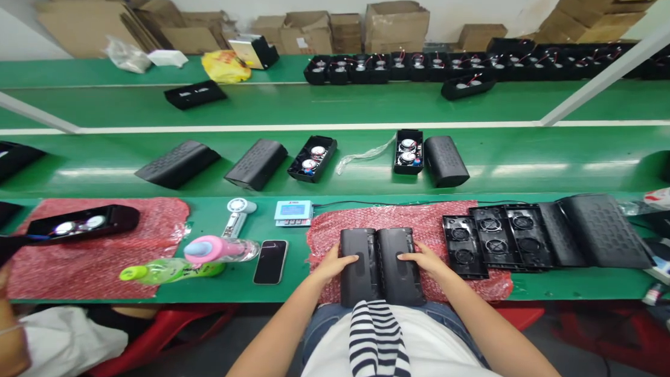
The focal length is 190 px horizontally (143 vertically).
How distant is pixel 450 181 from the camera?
0.556 m

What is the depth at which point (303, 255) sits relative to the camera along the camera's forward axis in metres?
0.574

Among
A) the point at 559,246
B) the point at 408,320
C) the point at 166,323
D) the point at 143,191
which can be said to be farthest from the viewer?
the point at 166,323

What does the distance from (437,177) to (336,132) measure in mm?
574

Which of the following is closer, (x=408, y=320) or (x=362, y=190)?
(x=408, y=320)

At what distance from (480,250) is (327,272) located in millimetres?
430

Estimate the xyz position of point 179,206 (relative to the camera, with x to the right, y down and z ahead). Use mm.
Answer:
(-521, 83, 743)

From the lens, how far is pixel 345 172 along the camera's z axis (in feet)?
2.338

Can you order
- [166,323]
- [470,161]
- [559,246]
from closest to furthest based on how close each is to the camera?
[559,246] → [470,161] → [166,323]

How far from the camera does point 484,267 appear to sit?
0.449 metres

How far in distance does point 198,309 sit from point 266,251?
2.171ft

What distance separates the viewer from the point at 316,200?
66.9cm

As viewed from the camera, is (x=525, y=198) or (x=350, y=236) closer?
(x=350, y=236)

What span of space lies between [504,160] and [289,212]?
0.821 metres

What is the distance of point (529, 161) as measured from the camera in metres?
0.637

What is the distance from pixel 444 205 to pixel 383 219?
0.208 metres

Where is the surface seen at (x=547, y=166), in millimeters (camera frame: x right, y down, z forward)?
(825, -114, 621)

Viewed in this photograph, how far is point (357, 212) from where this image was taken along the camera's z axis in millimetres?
606

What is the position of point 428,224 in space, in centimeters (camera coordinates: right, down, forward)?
(28.9, 15.0, 54.8)

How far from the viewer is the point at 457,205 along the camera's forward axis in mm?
559

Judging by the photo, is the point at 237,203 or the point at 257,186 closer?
the point at 237,203

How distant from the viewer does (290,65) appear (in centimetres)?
116.1

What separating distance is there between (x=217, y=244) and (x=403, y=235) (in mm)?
431
